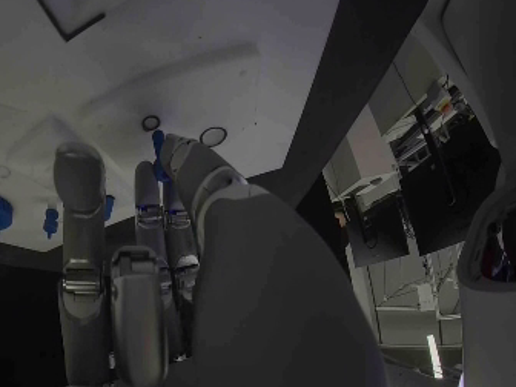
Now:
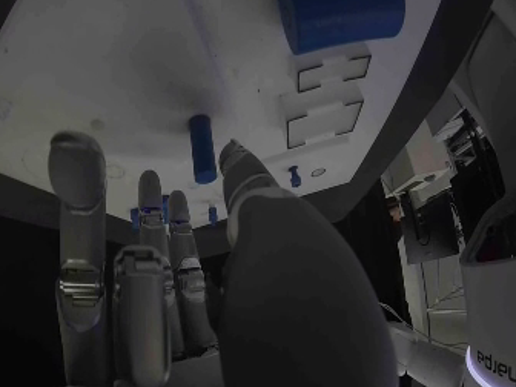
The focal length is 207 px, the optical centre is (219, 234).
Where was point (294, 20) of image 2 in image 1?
moved
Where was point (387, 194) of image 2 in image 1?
[332, 198]
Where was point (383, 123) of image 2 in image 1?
[329, 31]
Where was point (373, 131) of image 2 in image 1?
[312, 49]
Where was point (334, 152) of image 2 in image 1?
[231, 85]
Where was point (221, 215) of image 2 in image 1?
hidden
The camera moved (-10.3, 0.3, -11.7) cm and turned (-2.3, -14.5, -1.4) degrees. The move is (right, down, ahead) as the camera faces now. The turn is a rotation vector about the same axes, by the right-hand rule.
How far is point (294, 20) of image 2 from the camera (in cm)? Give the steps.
In image 1: it moved, so can't triangulate
Depth ≈ 6.9 cm
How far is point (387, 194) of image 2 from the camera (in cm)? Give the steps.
In image 1: (332, 198)
Lens distortion: too large to triangulate
Depth ≈ 120.3 cm
